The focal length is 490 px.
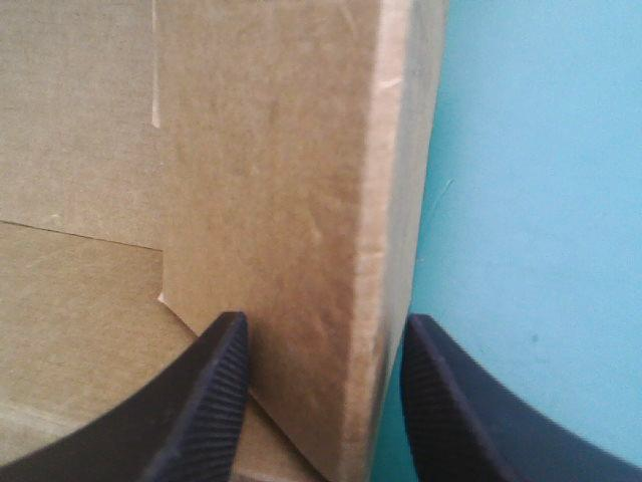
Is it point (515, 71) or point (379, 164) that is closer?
point (379, 164)

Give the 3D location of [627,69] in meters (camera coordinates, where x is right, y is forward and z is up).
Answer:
(0.125, 0.204, 0.060)

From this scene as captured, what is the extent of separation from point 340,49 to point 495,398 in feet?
0.213

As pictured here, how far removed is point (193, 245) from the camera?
0.459 ft

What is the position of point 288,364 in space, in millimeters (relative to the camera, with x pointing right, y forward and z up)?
(-7, 111, -33)

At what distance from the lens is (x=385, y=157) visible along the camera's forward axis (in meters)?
0.086

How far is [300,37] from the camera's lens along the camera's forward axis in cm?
9.6

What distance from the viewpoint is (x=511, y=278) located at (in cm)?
18.5

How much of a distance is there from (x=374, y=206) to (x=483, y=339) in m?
0.113

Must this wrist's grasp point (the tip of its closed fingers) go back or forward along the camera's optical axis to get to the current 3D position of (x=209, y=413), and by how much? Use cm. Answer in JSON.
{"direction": "back", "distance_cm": 3.7}

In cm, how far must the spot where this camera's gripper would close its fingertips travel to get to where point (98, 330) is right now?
6.9

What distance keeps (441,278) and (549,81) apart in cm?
9.6

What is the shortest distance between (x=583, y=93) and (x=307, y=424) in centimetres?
17.5

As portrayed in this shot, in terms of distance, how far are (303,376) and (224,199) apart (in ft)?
0.157

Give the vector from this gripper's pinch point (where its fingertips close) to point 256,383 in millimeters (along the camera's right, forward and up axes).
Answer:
(-17, 0, -9)

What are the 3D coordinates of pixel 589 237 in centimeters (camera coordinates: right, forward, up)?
(10.0, 18.5, -0.7)

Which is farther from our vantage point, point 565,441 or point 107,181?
point 107,181

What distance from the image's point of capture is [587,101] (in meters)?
0.203

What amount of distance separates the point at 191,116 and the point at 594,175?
15.2 cm

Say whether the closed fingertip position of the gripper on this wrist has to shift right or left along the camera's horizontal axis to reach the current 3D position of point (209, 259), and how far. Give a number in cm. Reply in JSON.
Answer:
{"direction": "left", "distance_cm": 3.1}

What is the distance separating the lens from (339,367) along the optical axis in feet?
0.319

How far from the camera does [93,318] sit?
14.9 centimetres

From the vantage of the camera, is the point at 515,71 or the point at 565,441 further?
the point at 515,71

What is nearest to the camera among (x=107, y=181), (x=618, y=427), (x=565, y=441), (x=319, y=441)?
(x=565, y=441)

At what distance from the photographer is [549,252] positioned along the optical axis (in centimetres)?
18.6

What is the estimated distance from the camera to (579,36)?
0.699 ft

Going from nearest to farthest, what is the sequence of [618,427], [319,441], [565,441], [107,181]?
[565,441], [319,441], [618,427], [107,181]
